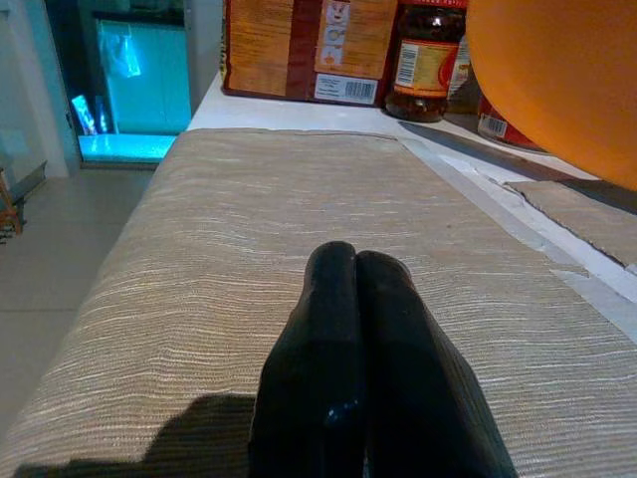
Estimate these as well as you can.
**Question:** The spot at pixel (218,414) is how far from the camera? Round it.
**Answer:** 4 in.

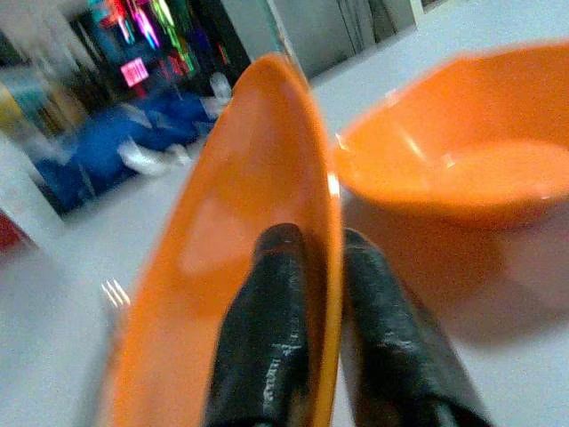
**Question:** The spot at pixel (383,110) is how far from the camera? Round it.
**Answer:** 11 in.

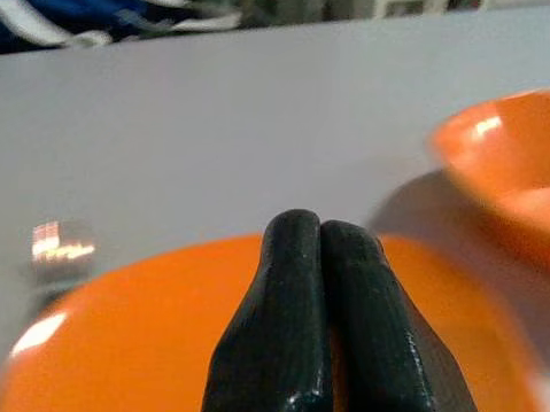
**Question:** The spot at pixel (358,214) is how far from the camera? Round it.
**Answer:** 12 in.

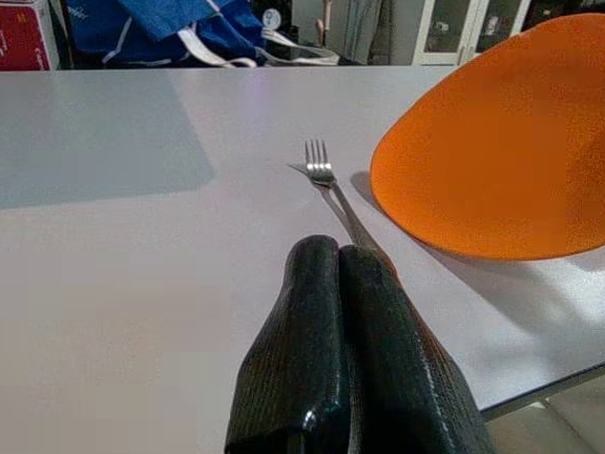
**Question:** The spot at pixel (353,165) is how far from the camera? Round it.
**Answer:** 18 in.

